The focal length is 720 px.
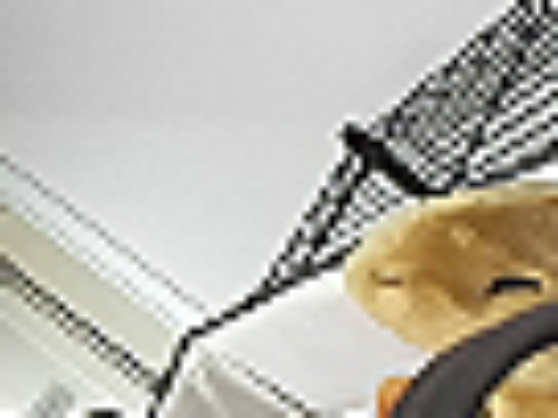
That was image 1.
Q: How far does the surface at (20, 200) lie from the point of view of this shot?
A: 1.64 m
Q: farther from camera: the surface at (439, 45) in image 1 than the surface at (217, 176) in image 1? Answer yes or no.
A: no
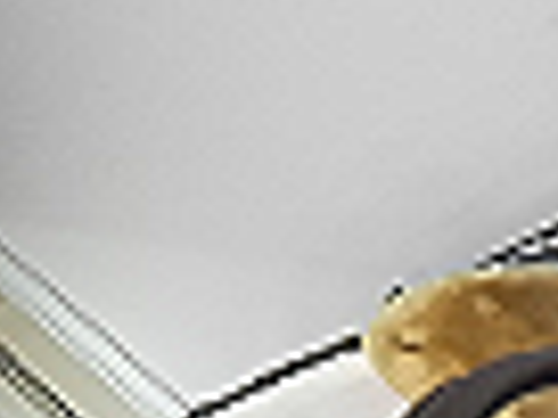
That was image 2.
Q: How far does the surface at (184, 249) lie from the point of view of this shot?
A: 1.13 m
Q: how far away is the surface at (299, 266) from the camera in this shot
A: 1.00 m
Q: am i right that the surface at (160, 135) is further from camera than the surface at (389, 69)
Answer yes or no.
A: yes
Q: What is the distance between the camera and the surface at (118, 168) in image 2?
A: 1.08 m
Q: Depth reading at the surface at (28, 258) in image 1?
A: 2.61 m
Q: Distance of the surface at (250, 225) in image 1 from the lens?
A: 1.22 m
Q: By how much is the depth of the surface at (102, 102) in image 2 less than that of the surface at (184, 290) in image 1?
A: 0.59 m
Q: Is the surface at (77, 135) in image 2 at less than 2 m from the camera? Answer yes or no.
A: yes
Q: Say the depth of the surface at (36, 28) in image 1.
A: 1.11 m
